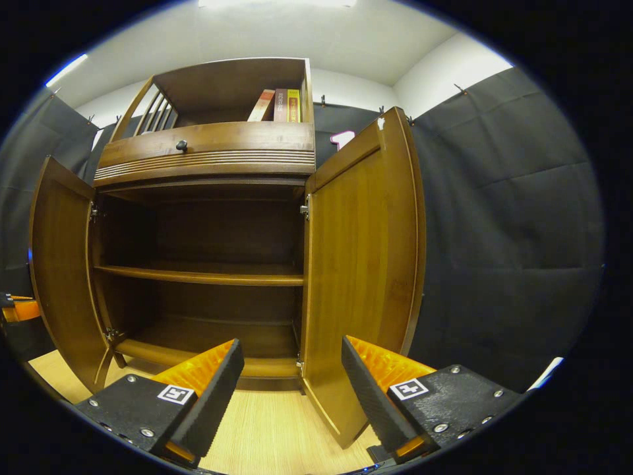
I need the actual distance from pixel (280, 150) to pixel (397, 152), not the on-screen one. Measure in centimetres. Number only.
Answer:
32.4
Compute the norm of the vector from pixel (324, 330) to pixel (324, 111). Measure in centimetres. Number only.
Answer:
131.1
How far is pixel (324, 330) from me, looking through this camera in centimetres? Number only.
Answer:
32.7
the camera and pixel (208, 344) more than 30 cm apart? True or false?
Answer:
true
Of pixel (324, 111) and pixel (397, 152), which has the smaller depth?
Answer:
pixel (397, 152)
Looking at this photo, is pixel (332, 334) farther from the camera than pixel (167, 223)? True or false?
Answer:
false
